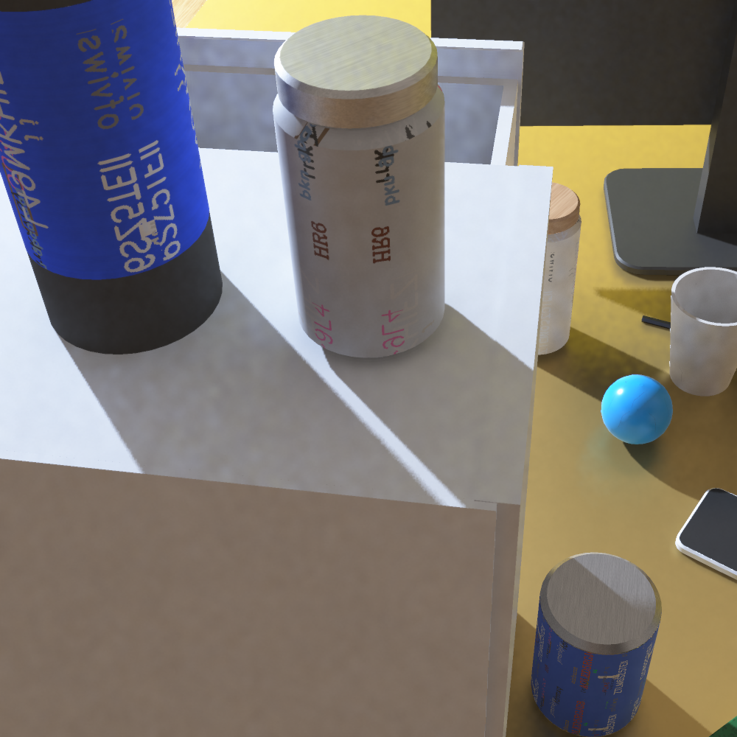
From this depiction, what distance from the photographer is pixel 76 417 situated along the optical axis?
431mm

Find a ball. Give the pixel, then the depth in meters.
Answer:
(637, 409), 0.875 meters

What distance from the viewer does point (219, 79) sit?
2.289 feet

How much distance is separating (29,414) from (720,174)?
79.3 cm

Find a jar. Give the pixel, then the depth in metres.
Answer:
(363, 182), 0.381 metres

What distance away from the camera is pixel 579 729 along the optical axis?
72.4 centimetres

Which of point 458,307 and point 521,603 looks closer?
point 458,307

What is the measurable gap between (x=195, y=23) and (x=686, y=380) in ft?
2.87

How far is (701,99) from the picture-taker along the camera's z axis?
1020 millimetres

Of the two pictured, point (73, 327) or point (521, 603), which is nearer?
point (73, 327)

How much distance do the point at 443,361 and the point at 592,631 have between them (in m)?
0.29

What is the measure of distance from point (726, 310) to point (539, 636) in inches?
15.07

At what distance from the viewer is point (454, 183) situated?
1.744ft

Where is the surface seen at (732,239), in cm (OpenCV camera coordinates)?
(35.7, -12.6, 108.4)

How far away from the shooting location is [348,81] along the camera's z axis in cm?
36.5

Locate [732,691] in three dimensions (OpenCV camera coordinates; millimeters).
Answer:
(247, 219, 751)

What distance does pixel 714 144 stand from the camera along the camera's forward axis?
1023 mm

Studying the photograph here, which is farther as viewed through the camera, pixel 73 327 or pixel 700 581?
pixel 700 581

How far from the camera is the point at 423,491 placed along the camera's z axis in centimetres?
39.6
